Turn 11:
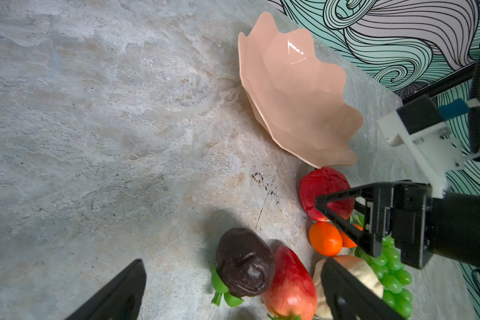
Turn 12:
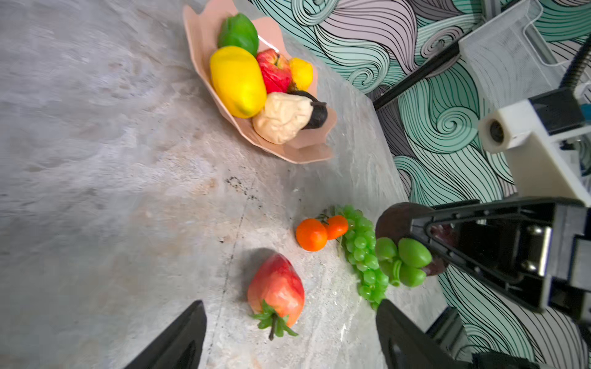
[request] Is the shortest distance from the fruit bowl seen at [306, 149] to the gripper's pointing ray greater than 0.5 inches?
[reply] Yep
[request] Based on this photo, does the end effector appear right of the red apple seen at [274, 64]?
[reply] Yep
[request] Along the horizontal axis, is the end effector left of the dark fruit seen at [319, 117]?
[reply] Yep
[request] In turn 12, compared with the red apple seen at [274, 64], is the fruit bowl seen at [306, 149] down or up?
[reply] Down
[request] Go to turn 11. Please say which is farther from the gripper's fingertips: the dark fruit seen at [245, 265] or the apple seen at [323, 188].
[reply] The apple
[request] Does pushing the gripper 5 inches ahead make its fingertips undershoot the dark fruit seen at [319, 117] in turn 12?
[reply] Yep
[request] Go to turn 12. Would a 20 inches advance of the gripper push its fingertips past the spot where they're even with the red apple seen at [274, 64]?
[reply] Yep
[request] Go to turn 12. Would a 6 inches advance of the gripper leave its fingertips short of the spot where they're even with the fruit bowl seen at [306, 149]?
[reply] Yep
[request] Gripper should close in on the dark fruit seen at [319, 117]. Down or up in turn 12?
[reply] Up
